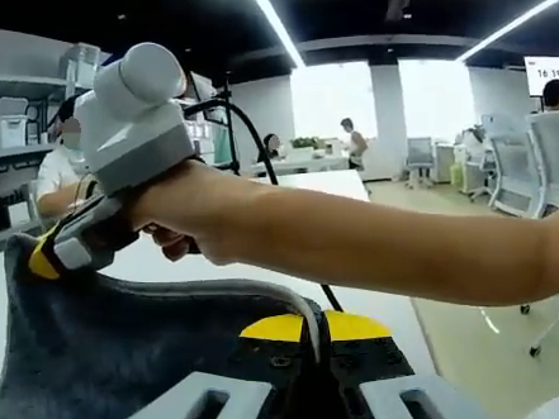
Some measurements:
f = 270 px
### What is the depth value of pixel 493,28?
296.4 centimetres

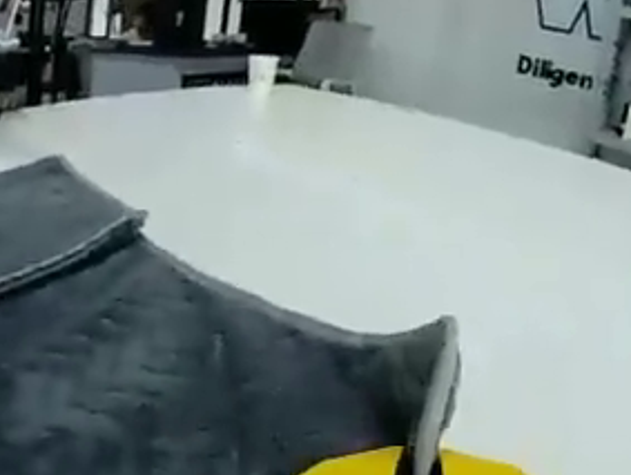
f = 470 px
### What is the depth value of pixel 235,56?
247.8 centimetres

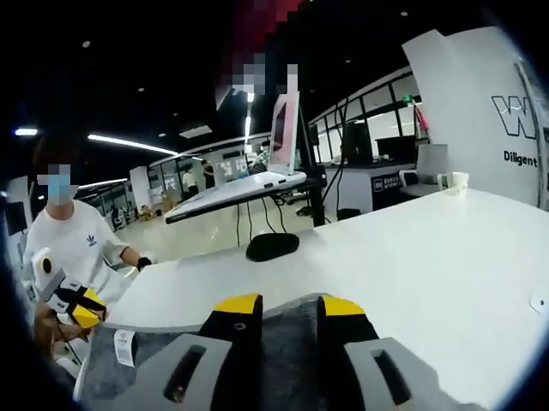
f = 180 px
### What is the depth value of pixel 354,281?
21.4 centimetres

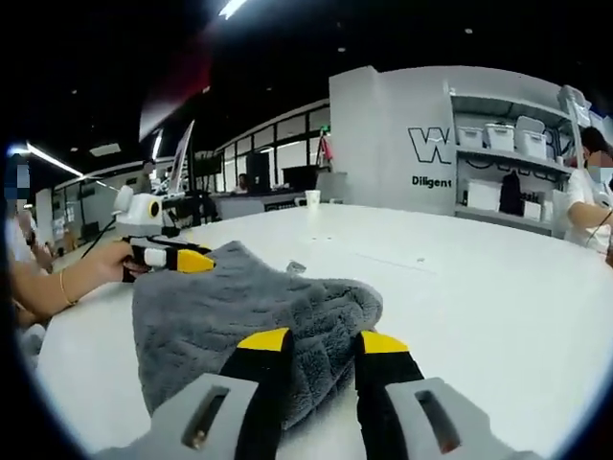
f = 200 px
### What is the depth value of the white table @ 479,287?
20.1 centimetres

